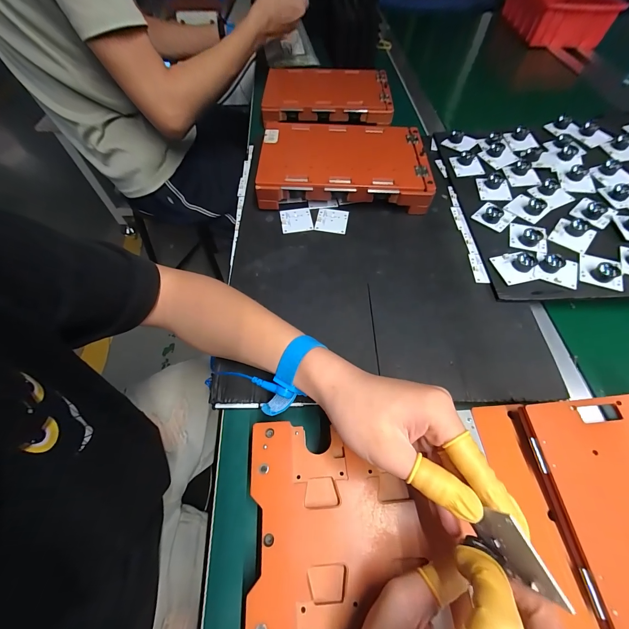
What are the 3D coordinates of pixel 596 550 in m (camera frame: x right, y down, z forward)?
(0.195, 0.163, 0.202)

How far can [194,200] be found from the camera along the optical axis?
650mm

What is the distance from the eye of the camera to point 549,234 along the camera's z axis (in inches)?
15.33

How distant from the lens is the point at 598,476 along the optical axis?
22.1 centimetres

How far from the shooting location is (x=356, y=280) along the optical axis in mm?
367

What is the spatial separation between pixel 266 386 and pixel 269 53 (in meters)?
0.82

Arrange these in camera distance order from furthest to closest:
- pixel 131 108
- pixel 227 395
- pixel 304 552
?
pixel 131 108, pixel 227 395, pixel 304 552

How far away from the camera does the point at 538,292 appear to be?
34.8 cm

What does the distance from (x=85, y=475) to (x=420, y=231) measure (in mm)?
469

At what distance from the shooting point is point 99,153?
1.872 feet

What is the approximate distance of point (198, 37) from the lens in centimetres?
64.5

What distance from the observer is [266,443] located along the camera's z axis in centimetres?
25.4

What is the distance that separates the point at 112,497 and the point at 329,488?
0.22m

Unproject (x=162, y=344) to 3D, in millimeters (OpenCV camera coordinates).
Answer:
(-315, 62, 602)

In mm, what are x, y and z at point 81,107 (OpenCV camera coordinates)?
(-411, -365, 513)

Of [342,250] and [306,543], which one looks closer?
[306,543]

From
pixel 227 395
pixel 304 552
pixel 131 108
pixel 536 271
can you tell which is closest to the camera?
pixel 304 552

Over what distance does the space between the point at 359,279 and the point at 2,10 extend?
1.988ft

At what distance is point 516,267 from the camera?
1.190 feet

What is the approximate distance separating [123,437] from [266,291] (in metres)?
0.23

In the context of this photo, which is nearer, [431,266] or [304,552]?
[304,552]

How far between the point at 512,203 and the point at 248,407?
452 mm

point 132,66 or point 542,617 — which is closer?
point 542,617
